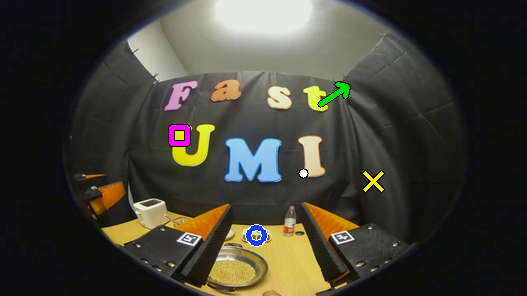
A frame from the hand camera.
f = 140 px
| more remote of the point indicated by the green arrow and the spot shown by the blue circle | The point indicated by the green arrow |
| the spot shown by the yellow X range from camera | 58.0 cm |
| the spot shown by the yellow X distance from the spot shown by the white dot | 46.9 cm |
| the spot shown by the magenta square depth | 80.7 cm |
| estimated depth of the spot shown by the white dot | 79.7 cm |
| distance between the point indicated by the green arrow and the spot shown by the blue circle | 141.0 cm |
